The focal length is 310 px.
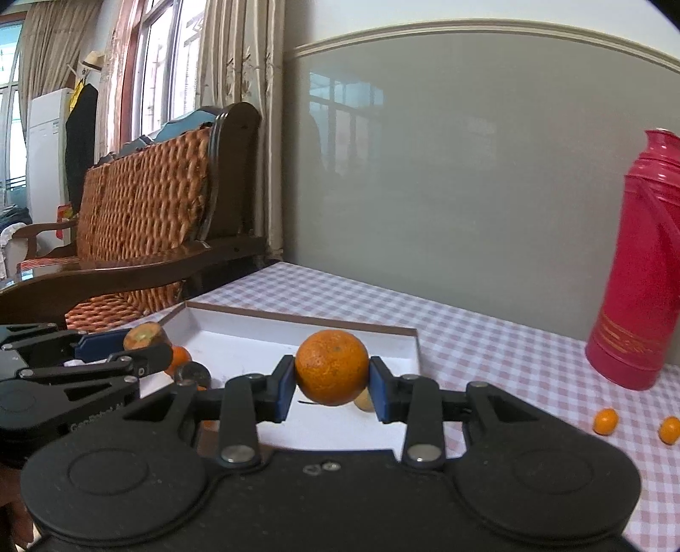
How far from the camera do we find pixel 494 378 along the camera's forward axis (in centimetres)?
35.5

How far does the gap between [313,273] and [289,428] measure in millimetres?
450

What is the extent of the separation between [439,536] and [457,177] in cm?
58.5

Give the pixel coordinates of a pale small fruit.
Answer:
[365,400]

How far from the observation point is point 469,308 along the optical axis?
579 millimetres

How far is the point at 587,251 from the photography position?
410 millimetres

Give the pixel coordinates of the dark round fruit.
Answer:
[193, 375]

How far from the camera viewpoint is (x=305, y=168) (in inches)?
28.33

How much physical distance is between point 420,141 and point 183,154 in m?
0.577

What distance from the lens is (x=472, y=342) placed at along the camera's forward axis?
17.32 inches

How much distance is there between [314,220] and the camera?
0.747 m

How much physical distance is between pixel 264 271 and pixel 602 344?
0.681 m

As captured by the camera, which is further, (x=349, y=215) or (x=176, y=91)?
(x=176, y=91)

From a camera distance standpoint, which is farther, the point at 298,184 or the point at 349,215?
the point at 298,184

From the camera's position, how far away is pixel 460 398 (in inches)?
3.46

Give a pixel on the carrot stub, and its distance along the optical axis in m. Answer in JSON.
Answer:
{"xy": [143, 335], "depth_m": 0.191}

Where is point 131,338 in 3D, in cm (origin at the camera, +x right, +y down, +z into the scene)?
(-14.0, 3.5, 18.7)

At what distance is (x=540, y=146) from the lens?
0.413 m

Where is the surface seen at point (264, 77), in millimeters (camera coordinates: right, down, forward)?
(-167, -519, 646)

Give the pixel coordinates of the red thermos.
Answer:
(637, 272)

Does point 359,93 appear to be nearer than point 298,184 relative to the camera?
Yes
